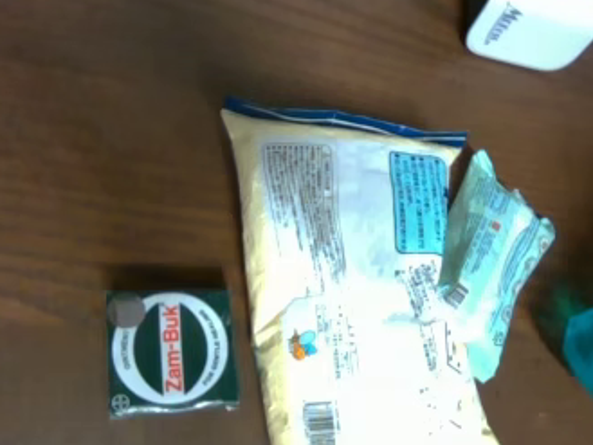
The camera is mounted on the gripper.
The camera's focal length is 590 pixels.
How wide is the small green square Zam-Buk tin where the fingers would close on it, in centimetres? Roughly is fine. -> Looks like 6 centimetres.
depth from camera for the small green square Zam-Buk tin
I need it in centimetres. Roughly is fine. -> The depth is 29 centimetres.
